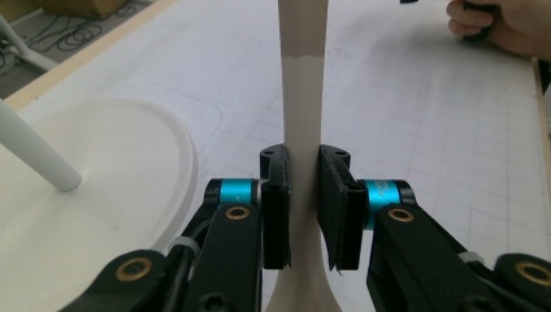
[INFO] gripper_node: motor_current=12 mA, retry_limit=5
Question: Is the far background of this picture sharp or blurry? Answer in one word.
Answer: Blurry

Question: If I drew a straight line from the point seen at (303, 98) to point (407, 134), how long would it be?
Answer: 8 inches.

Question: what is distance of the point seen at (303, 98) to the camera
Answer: 3 inches.

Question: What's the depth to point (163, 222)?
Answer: 8 inches.

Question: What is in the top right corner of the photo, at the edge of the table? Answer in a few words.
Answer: A person's hand

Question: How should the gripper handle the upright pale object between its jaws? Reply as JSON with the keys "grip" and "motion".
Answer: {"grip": "firm but gentle, with both jaws flat against its sides", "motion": "move slowly and keep it upright"}

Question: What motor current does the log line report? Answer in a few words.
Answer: 12 mA

